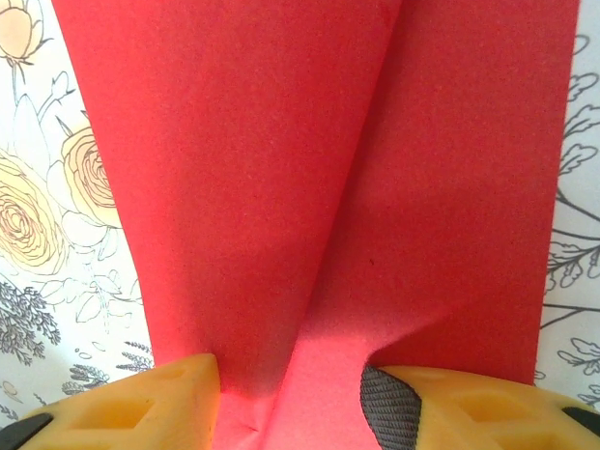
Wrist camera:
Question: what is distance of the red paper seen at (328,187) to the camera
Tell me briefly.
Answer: Estimated at 6.4 centimeters.

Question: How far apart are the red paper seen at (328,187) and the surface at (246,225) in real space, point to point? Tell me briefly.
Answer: About 1.8 centimeters.

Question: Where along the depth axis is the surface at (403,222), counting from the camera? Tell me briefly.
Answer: 6.3 centimeters from the camera.

